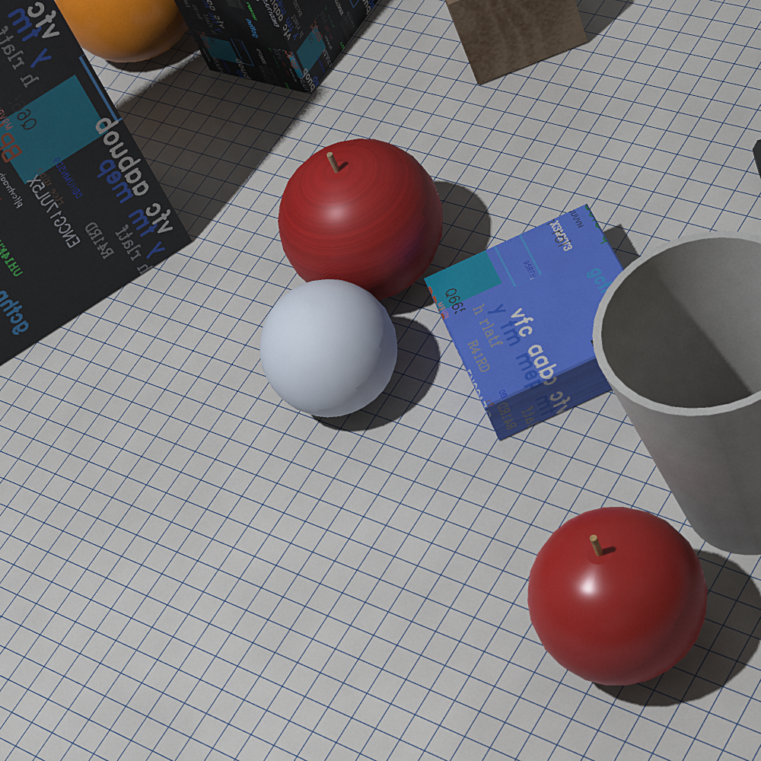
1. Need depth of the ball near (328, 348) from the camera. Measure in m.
about 0.811 meters
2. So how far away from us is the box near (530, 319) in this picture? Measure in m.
about 0.822 meters
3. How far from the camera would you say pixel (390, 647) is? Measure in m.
about 0.778 meters
